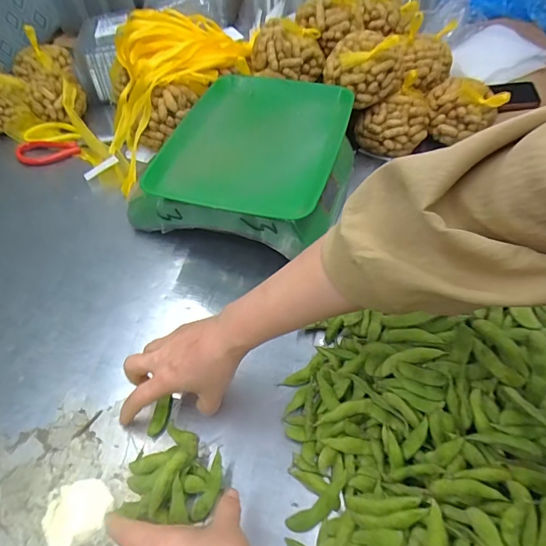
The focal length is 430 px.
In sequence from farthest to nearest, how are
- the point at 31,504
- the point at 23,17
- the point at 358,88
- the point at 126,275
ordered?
1. the point at 23,17
2. the point at 358,88
3. the point at 126,275
4. the point at 31,504

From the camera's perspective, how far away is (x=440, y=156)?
27.9 centimetres

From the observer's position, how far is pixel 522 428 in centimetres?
35.5

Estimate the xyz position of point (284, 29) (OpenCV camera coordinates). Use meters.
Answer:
(0.018, -0.384, 0.676)

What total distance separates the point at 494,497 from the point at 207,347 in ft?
0.853

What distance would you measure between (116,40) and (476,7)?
750mm

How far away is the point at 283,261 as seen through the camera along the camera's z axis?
56.4cm

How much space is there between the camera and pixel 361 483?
1.260ft

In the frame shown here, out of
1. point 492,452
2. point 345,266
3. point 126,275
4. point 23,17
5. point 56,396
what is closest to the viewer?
point 345,266

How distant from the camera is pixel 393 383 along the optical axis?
0.405m

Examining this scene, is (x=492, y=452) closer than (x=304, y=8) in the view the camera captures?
Yes

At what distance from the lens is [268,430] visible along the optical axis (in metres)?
0.442

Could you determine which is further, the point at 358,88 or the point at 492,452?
the point at 358,88

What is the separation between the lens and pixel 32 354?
0.515 meters

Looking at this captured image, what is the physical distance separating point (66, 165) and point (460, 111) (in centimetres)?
65.1

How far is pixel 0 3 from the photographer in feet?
4.080

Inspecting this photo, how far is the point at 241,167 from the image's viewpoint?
21.67 inches

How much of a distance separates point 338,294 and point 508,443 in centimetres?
18.6

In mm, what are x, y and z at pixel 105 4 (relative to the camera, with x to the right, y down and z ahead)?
(-374, -600, 955)

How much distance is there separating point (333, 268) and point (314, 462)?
0.675 feet

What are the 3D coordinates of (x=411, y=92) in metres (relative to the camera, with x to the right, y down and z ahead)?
(0.221, -0.288, 0.682)

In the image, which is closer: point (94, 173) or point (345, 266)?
point (345, 266)

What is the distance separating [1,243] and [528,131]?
2.171 feet
